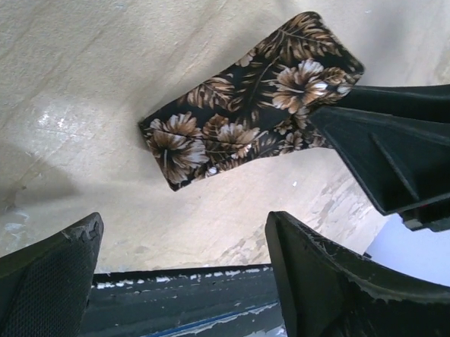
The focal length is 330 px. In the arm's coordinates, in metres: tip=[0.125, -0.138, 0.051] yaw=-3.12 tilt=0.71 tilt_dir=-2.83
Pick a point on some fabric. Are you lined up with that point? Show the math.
Fabric: at (235, 122)
Spot straight below the gripper: (140, 171)
Error right in the picture ≈ 0.027 m
Error up in the picture ≈ 0.039 m
Picture right, in the arm's axes = (cos(yaw), sin(yaw)) = (cos(-3.12), sin(-3.12)) = (-1.000, -0.022)
Picture up, in the arm's axes = (-sin(yaw), cos(yaw)) = (0.022, -1.000)
Move = error right · picture right + error up · picture up = 0.027 · (-1.000, -0.022) + 0.039 · (0.022, -1.000) = (-0.026, -0.040) m
Goal = tip + move = (0.125, -0.138) + (-0.026, -0.040) = (0.099, -0.178) m
Distance to move = √((-0.026)² + (-0.040)²) = 0.048 m
Lined up (within 0.02 m)? 0.048 ≥ 0.02, so no
